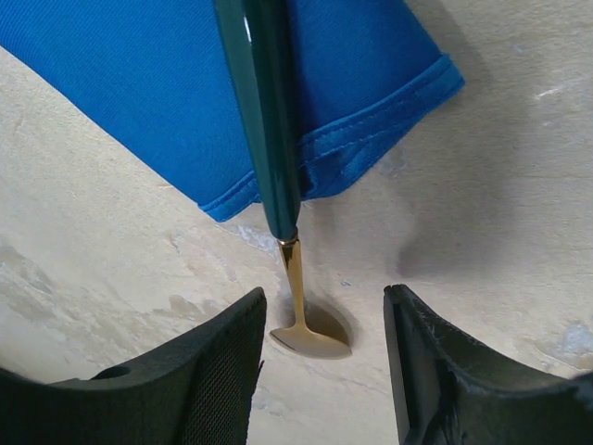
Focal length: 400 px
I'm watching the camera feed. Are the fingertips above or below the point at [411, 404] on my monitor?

Above

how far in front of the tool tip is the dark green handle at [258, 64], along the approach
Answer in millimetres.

6 mm

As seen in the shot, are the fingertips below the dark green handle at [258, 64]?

Yes

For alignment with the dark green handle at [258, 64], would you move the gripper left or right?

Left

